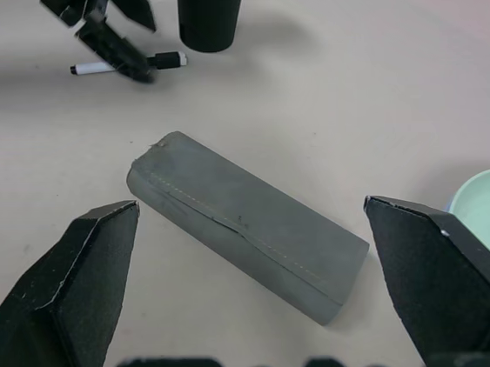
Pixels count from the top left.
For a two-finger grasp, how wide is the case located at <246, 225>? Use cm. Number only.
5.5
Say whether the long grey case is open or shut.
The long grey case is shut.
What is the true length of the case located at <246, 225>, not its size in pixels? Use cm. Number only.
15.8
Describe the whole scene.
A long grey case lies diagonally on a pale, plain surface, between two black gripper fingers. Behind it are a marker, a dark cylindrical container and a blurry black object, and a pale green round item is partly visible at the right edge.
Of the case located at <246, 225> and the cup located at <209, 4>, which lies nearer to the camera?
case
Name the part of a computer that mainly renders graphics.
The GPU (graphics processing unit)
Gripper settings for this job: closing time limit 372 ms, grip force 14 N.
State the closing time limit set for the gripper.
372 ms
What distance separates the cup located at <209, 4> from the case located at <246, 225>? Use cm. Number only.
20.9
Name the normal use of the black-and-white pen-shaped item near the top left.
Writing or drawing
